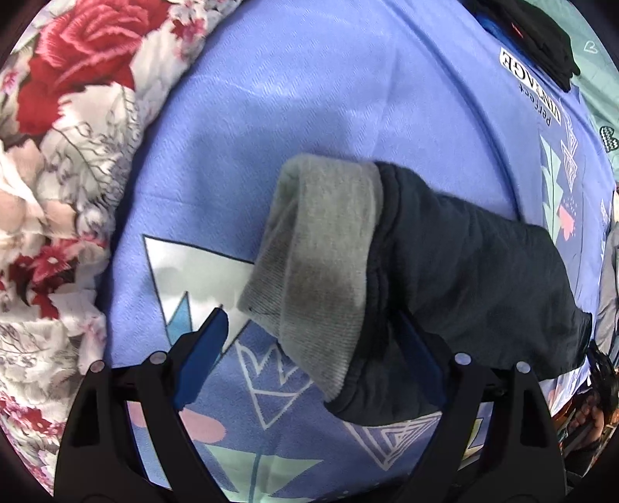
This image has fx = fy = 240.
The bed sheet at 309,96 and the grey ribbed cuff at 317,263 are 0.110m apart.
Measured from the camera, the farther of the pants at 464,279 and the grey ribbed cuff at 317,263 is the pants.
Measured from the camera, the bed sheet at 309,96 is 0.133m away.
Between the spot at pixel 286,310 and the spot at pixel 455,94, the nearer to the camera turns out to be the spot at pixel 286,310.
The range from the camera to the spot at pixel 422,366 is 0.076m.
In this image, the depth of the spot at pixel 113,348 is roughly 0.110m.
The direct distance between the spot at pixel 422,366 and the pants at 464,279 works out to 0.072m.
